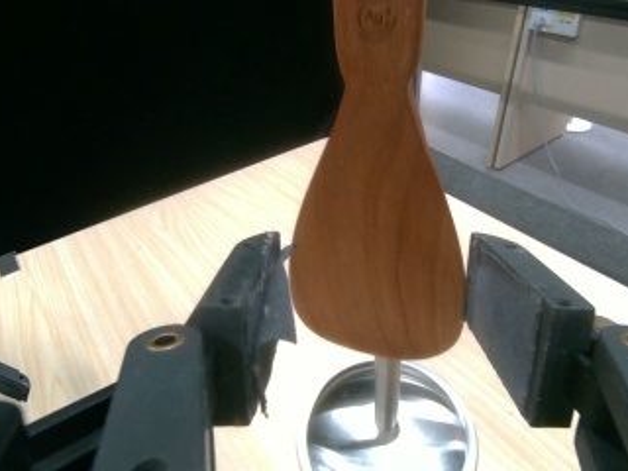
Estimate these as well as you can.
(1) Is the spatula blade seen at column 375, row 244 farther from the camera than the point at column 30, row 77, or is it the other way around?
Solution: The point at column 30, row 77
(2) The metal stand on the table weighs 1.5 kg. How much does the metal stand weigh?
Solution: The metal stand weighs 1.5 kg.
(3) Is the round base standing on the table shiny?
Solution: Yes, the round base is shiny and metallic.
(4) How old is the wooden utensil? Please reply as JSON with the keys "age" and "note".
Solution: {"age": null, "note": "The photo doesn't show how old the utensil is, so I can't tell."}
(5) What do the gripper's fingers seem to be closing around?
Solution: The gripper's fingers are on either side of the broad end of a wooden spatula.
